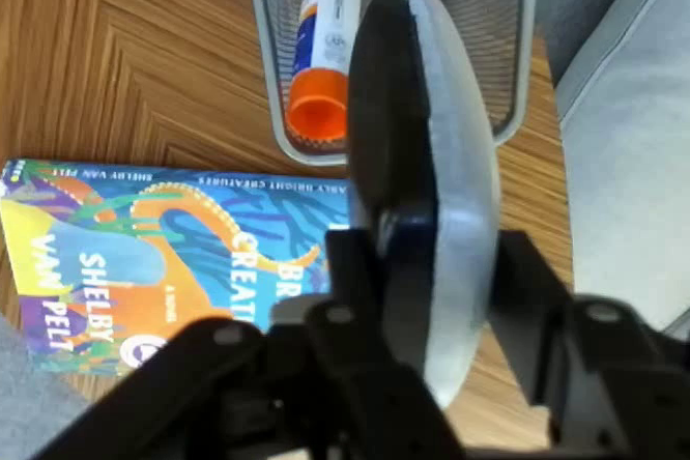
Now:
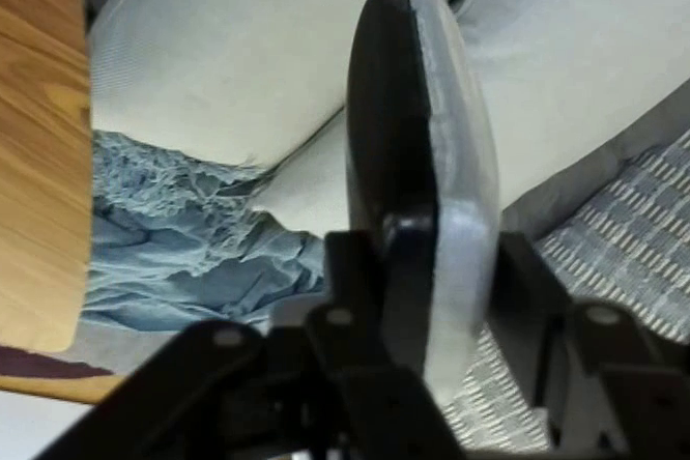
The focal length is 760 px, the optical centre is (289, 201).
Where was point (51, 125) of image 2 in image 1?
hidden
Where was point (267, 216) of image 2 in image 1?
hidden
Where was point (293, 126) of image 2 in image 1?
[674, 303]
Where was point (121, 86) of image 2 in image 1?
hidden
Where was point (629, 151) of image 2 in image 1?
out of view
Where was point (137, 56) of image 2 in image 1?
hidden
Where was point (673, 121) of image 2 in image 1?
out of view
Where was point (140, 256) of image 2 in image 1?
hidden
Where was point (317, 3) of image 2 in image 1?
out of view
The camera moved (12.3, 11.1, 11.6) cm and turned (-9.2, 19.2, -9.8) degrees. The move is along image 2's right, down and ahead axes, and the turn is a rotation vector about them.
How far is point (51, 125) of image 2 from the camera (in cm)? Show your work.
In image 1: hidden, so can't triangulate
Estimated depth ≈ 49.5 cm
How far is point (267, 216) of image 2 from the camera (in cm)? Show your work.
In image 1: hidden, so can't triangulate
Estimated depth ≈ 128.6 cm
